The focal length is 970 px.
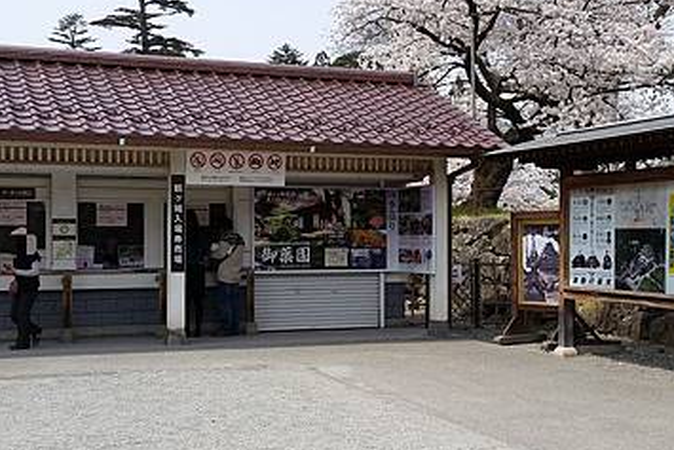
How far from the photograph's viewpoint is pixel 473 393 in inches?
374

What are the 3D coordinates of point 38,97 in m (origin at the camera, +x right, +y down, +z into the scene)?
(-4.02, -1.72, 12.92)

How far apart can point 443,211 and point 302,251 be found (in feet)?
7.30

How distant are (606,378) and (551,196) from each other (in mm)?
18308

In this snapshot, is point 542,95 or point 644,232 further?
point 542,95

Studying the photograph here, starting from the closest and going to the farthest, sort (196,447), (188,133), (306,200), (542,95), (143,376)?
(196,447)
(143,376)
(188,133)
(306,200)
(542,95)

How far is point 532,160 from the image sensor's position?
1262cm

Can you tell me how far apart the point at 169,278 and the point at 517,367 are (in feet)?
15.4

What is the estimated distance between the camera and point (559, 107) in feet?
78.8

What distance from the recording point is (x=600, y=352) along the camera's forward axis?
489 inches

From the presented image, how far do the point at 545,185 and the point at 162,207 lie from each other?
1726cm

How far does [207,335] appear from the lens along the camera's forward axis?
1406cm

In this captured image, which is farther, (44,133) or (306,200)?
(306,200)

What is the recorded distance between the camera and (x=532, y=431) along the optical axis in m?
7.80

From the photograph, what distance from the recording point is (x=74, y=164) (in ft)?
42.5

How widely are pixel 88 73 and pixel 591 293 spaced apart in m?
7.97

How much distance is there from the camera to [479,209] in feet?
71.6

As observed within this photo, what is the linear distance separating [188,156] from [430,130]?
3686 millimetres

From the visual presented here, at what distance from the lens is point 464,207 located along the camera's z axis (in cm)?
2300

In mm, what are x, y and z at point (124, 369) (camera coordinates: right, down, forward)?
(-2385, 1618, 10761)

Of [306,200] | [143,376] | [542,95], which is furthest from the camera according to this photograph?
[542,95]

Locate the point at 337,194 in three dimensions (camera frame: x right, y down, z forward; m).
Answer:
(0.00, -0.47, 14.90)

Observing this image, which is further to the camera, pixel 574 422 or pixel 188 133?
pixel 188 133
